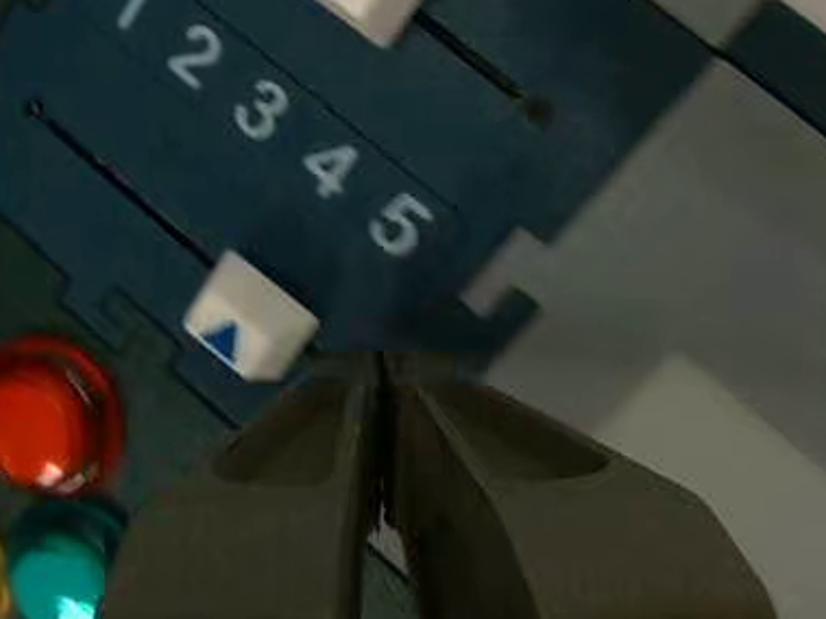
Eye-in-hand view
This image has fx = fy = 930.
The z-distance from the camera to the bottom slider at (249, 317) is 14.8 centimetres.
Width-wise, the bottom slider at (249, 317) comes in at 2.0 centimetres.
